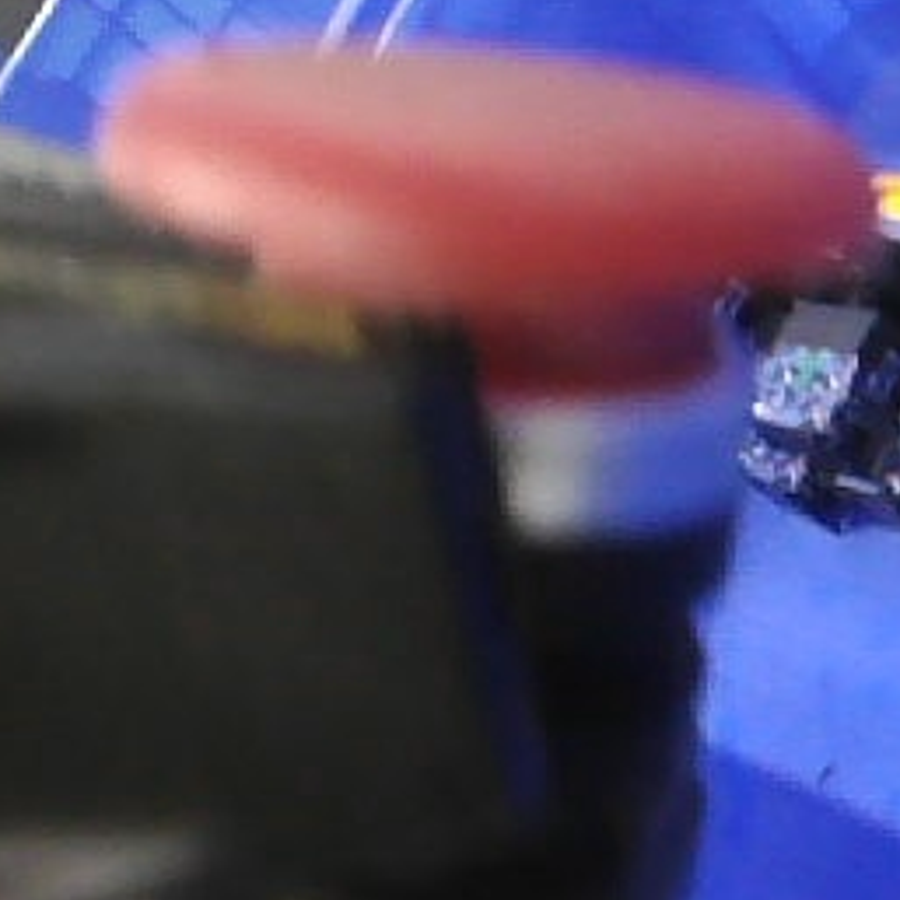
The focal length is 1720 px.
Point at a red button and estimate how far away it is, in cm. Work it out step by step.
Location: (541, 197)
Opposite edges: (106, 169), (826, 259)
Apparent size = √((826 − 106)² + (259 − 169)²) = 726 px
True size ≈ 3.4 cm
Distance from the camera = focal length × true size ÷ apparent size = 1720 × 3.4 ÷ 726 = 8.1 cm
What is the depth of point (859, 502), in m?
0.511
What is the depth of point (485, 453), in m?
0.076
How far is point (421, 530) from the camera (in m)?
0.073
